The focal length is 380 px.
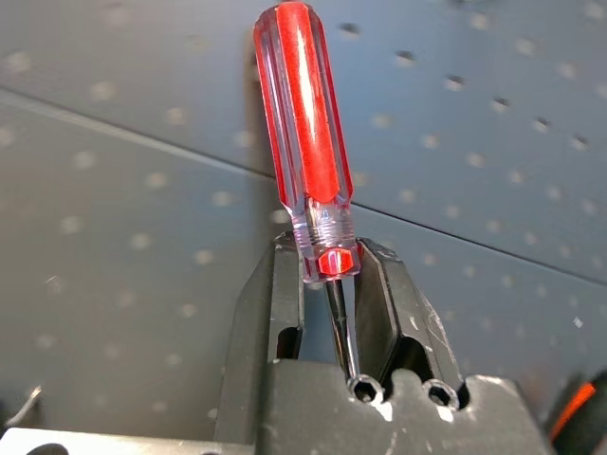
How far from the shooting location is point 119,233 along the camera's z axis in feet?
0.462

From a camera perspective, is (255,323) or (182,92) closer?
(255,323)

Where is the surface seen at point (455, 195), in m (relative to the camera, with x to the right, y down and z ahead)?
(0.070, -0.016, 0.171)

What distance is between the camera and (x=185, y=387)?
0.527ft

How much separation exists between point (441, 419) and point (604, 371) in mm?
226

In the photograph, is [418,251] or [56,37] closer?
[56,37]

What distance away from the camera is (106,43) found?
12.7 centimetres

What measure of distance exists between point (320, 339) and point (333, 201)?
0.080 metres

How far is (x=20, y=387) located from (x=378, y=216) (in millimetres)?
160

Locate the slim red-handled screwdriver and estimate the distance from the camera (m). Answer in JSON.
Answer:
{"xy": [305, 142], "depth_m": 0.113}

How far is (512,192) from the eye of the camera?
0.179m

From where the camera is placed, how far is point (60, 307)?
142 millimetres

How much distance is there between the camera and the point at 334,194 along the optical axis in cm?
11.4

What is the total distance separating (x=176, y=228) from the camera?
145 mm

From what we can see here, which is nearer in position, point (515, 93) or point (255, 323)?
point (255, 323)

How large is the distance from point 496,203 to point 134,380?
180 millimetres

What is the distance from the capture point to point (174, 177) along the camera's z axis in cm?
14.1

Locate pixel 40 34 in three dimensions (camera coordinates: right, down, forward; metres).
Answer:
(-0.086, -0.065, 0.123)
